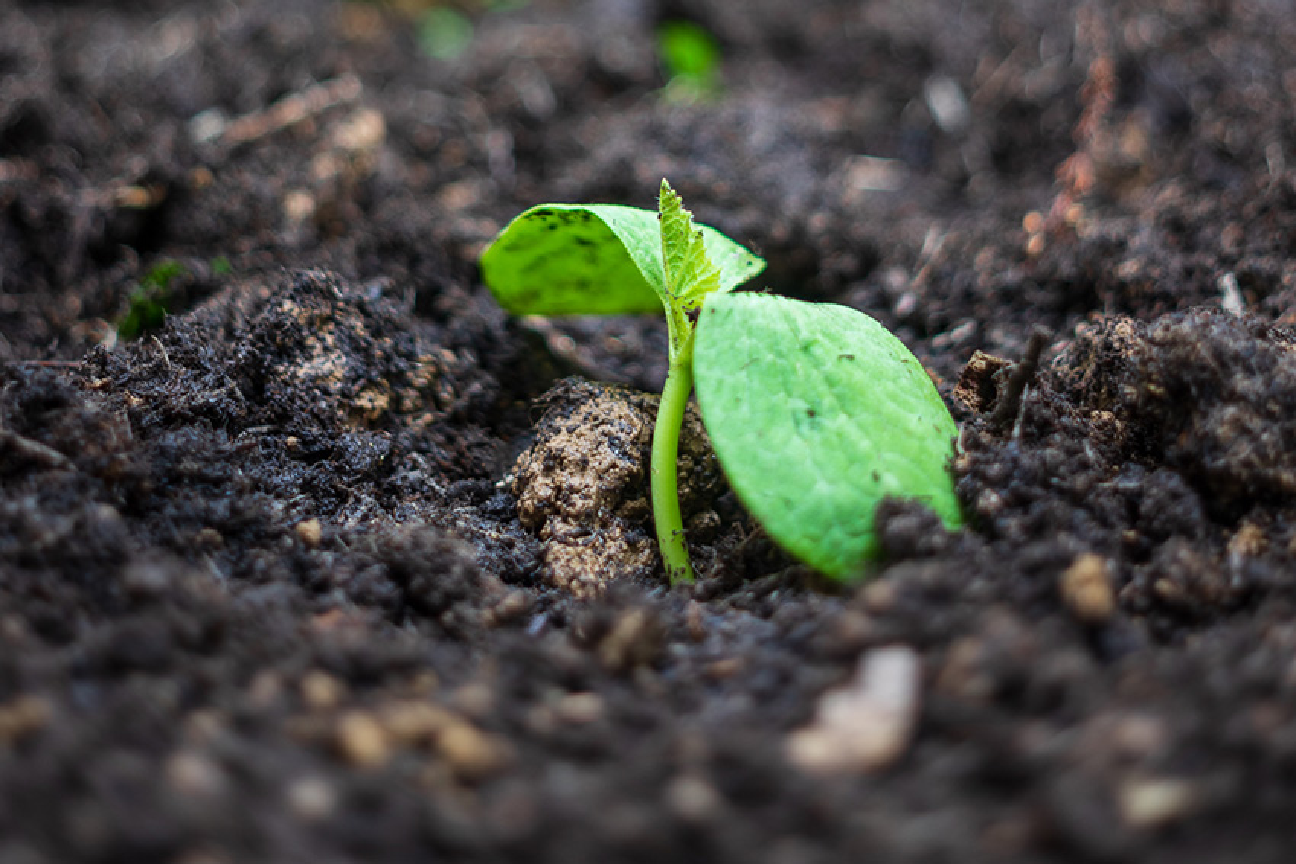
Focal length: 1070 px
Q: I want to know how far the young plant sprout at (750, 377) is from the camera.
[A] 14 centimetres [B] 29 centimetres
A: [A]
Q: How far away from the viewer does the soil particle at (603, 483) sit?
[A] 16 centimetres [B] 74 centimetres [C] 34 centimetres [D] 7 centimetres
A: [A]
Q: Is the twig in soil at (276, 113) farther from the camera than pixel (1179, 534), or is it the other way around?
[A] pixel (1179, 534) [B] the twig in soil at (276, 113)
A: [B]
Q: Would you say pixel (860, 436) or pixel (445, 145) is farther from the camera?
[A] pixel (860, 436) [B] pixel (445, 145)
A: [B]
